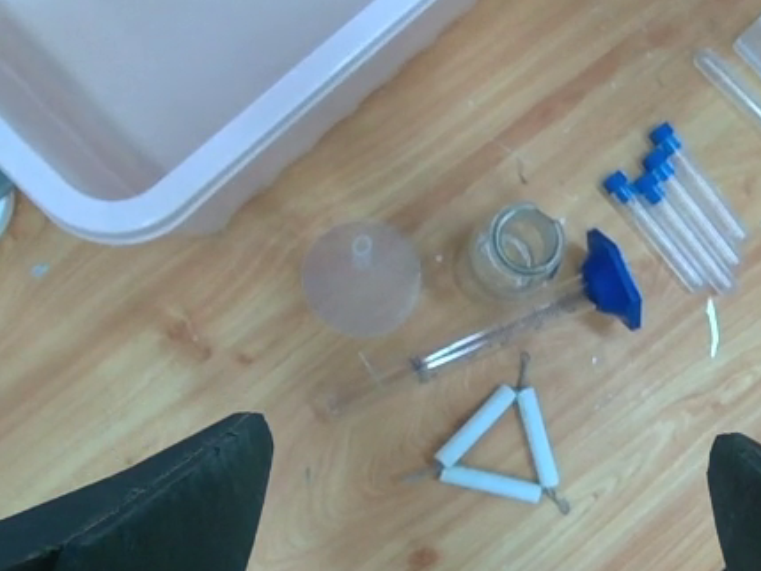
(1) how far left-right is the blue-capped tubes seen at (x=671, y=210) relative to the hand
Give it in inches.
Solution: 4.0 inches right
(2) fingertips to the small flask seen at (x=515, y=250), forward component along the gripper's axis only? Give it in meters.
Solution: 0.173 meters
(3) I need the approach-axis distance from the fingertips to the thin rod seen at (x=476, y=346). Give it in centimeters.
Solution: 18.4 centimeters
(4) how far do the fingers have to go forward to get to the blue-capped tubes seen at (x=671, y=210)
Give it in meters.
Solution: 0.260 meters
